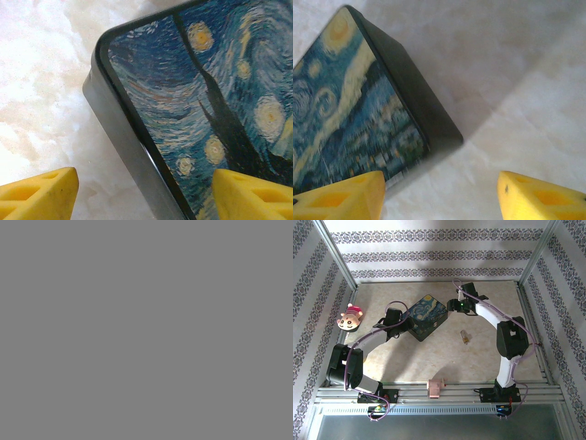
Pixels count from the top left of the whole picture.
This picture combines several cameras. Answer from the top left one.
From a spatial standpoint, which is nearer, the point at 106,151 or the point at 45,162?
the point at 45,162

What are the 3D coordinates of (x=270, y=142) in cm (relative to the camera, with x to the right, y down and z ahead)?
(8.6, 2.1, 12.1)

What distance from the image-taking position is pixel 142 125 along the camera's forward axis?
0.283 feet

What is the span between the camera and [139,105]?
3.40 inches

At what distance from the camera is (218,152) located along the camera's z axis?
0.335ft

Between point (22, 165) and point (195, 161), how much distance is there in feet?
0.41

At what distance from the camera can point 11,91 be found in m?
0.13

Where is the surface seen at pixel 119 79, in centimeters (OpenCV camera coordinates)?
(-1.1, -1.5, 8.3)

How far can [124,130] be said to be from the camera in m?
0.10

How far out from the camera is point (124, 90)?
8.4 centimetres

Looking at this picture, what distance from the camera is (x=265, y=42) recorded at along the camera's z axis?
12.4cm

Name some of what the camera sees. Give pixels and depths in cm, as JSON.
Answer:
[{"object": "painted box", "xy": [206, 91], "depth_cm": 10.1}]

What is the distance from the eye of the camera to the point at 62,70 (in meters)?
0.15

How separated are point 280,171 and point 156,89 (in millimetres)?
108

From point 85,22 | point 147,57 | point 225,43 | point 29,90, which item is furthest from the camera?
point 85,22

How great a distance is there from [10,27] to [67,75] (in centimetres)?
5.2

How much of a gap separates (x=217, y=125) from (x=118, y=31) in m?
0.07

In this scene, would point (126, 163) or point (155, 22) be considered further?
point (126, 163)
